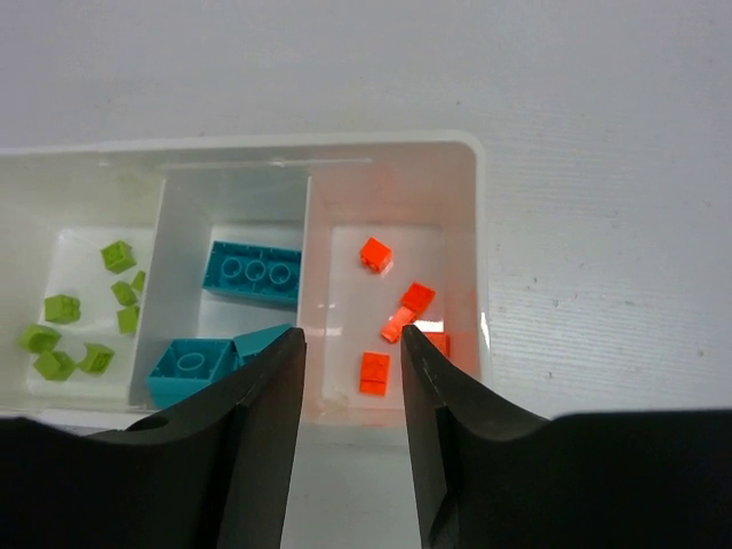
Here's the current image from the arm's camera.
<question>Using the usual image convention with the origin at the top-left corner, which has a greater row index: the lime green brick at [97, 359] or the lime green lego at [118, 257]?
Options: the lime green lego | the lime green brick</question>
<answer>the lime green brick</answer>
<question>If the gripper closed right now aiming at the lime green lego at [118, 257], on which side of the gripper, from the camera's view, would the lime green lego at [118, 257] be left behind, left or right?
Options: right | left</question>
<answer>left</answer>
<question>Which side, right or left, should the arm veer to deliberately nudge the lime green lego at [118, 257]?
Options: right | left</question>
<answer>left</answer>
<question>Which is safer from a crop that removes the top part of the photo, the lime green brick at [97, 359] or the lime green lego at [118, 257]?
Options: the lime green brick | the lime green lego</question>
<answer>the lime green brick</answer>
